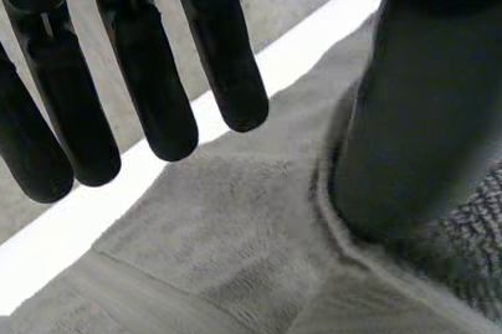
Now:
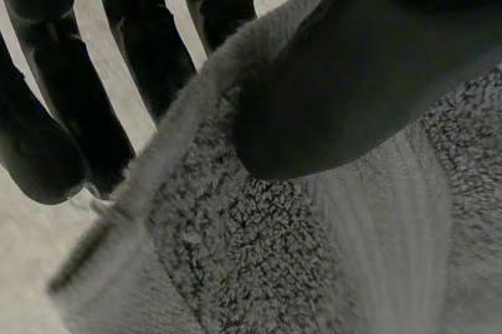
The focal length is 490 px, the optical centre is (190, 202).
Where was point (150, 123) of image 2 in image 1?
out of view
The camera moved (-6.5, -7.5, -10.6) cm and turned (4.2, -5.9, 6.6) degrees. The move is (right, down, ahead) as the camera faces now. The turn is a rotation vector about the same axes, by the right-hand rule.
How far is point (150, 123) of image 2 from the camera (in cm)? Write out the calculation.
In image 1: out of view, so can't triangulate
Estimated depth ≈ 74.8 cm
